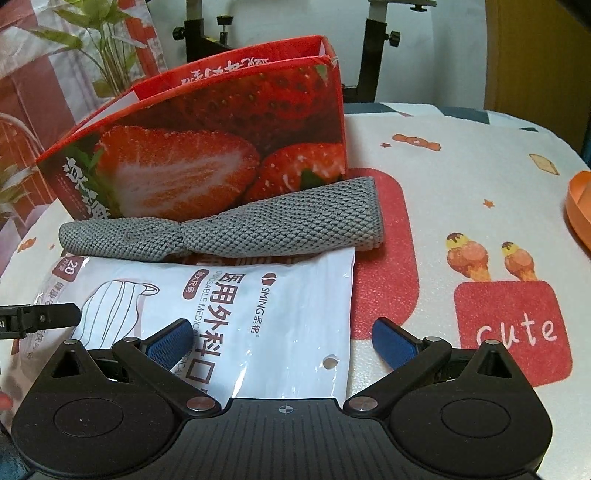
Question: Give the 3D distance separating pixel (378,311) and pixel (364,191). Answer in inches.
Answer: 2.9 in

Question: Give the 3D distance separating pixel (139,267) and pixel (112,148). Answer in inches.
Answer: 3.9 in

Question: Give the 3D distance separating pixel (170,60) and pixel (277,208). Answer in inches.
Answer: 39.8 in

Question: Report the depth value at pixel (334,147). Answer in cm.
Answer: 16.8 cm

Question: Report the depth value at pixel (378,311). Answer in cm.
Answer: 15.8 cm

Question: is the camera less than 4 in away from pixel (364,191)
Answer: No

